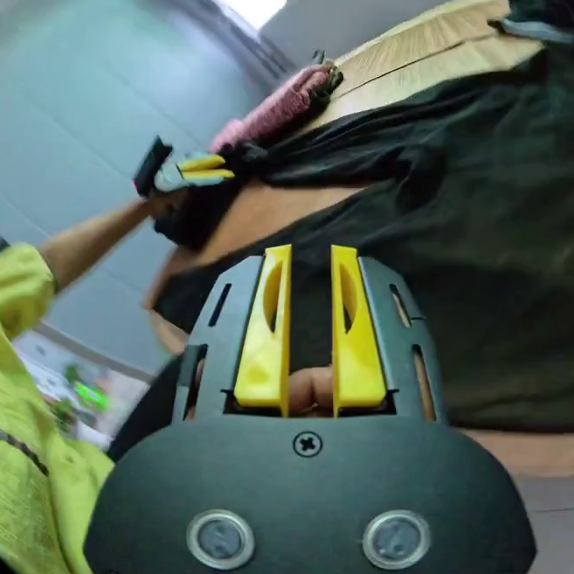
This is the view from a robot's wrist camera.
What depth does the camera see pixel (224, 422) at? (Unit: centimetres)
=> Estimated at 5.3 cm.
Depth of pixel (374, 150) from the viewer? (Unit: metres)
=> It's 0.278 m away.
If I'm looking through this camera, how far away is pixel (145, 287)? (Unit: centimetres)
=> It's about 132.1 cm away.
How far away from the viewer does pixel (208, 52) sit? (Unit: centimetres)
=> Looks like 145.3 cm.
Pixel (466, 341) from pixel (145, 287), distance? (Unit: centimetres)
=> My estimate is 152.3 cm.
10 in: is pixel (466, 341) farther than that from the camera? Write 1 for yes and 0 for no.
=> 0
